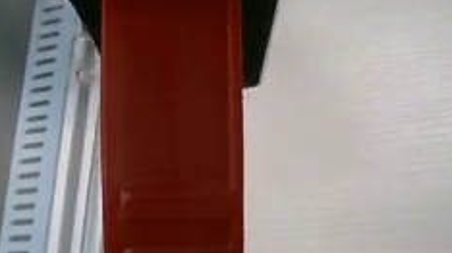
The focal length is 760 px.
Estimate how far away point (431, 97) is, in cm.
41.3
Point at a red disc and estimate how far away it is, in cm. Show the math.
Position in the image: (170, 33)
Endpoints: (103, 153), (242, 152)
Apparent size = sqrt((242 - 103)**2 + (153 - 152)**2) = 139 px
Real size ~ 1.9 cm
Distance from the camera = focal length * real size / apparent size = 760 * 1.9 / 139 = 10.4 cm
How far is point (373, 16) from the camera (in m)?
0.45
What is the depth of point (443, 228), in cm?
38.7
